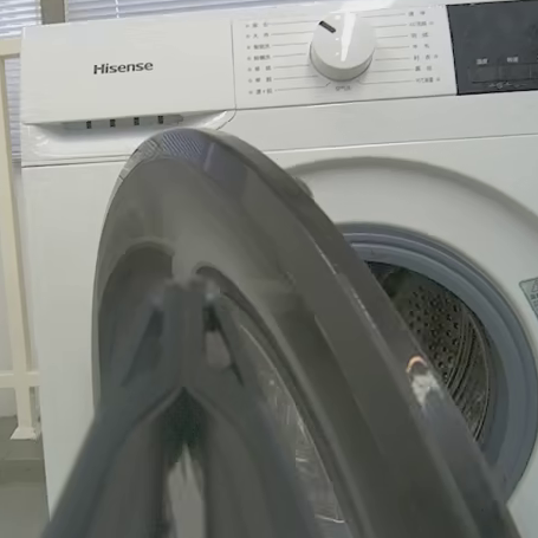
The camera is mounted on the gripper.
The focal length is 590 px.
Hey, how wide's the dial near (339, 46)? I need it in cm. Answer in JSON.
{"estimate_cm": 5.3}
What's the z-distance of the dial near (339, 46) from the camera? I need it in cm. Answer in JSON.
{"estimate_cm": 48.7}
